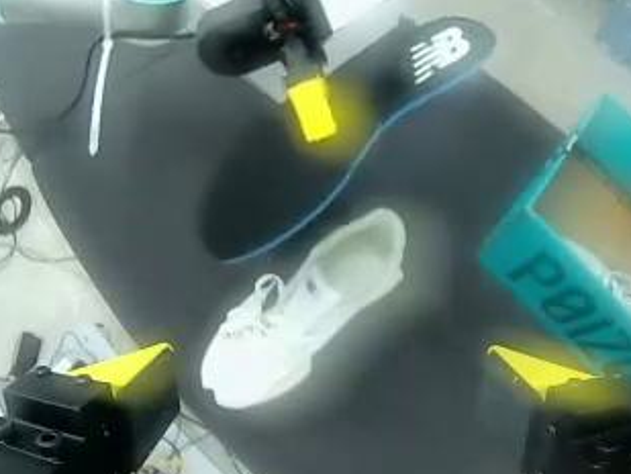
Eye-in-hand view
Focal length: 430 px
width (the sneaker) ... 4 in
farther from camera (the sneaker vs the shoebox) ... The shoebox
measured distance the shoebox at column 625, row 256 to the sneaker at column 311, row 303 ... 21 in
